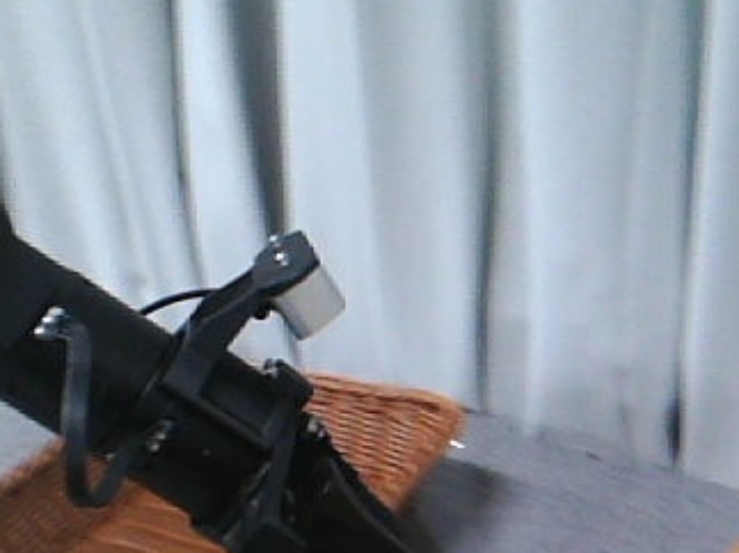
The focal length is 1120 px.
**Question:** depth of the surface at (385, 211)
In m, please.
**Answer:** Approximately 0.822 m.

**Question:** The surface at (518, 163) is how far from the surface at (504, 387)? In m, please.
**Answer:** About 0.180 m apart.

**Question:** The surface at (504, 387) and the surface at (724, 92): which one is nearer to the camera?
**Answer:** Closer: the surface at (724, 92)

